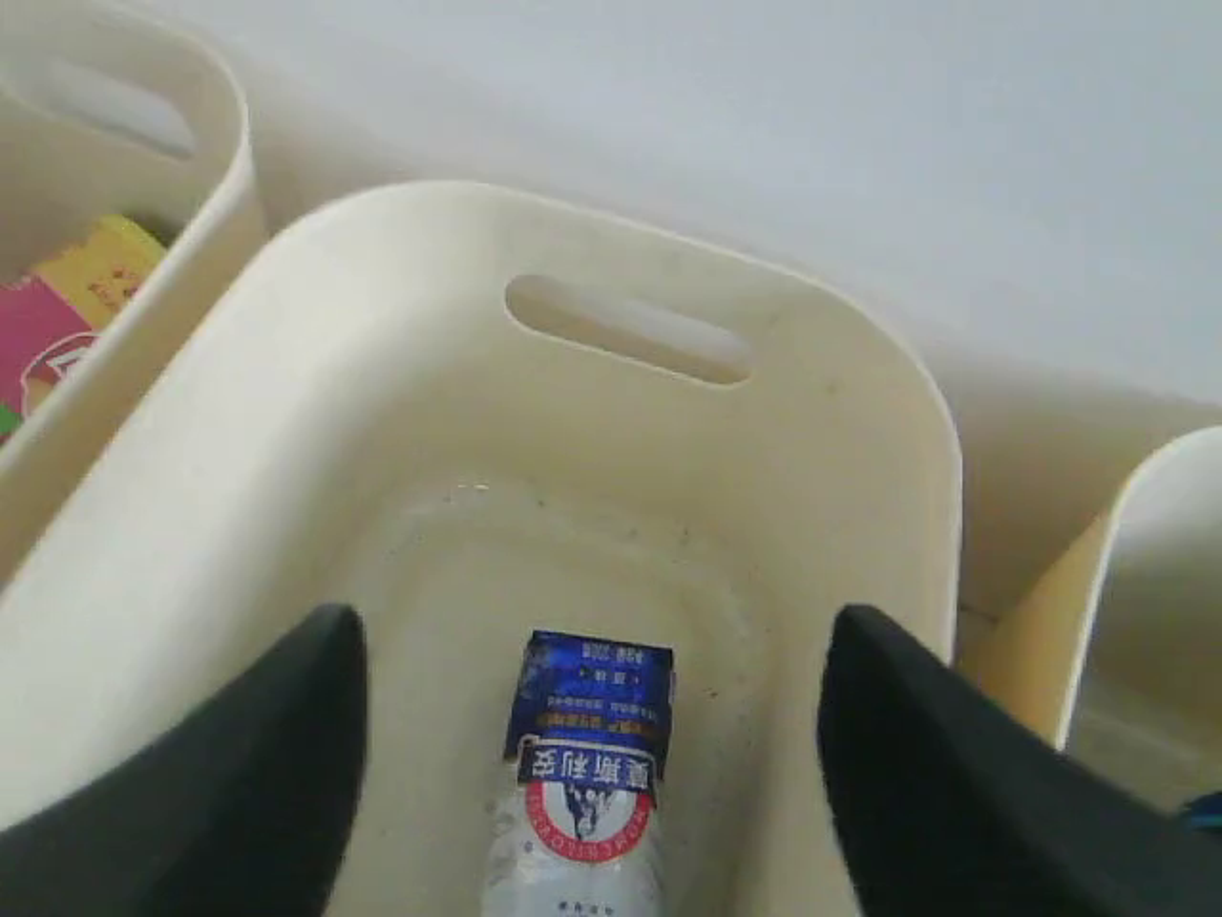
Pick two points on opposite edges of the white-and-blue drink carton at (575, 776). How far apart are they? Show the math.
Physical size ≈ 4.2 cm
Edges: (511, 772), (662, 782)
Size in pixels = √((662 − 511)² + (782 − 772)²) = 151 px
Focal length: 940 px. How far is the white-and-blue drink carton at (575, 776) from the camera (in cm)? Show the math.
Depth = focal length × physical size ÷ size in pixels = 940 × 4.2 ÷ 151 = 26.1 cm
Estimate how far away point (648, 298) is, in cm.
26.1
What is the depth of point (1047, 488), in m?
0.28
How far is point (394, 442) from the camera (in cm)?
31.3
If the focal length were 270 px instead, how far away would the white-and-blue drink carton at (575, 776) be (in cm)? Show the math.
Depth = focal length × physical size ÷ size in pixels = 270 × 4.2 ÷ 151 = 7.5 cm
